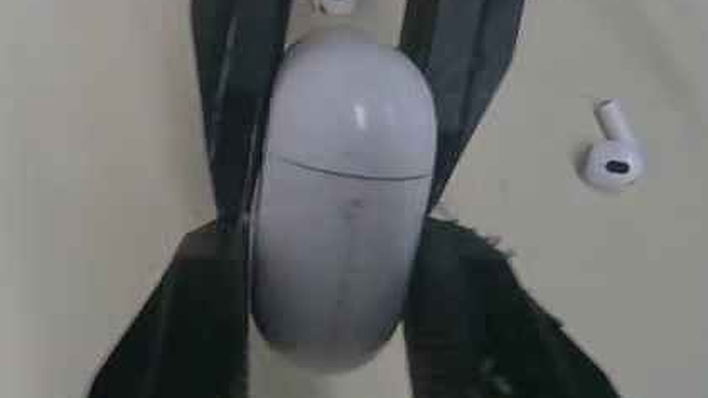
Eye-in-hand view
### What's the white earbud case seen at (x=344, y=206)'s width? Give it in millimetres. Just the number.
20

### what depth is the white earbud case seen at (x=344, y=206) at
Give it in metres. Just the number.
0.076

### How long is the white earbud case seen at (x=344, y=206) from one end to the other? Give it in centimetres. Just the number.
4.2

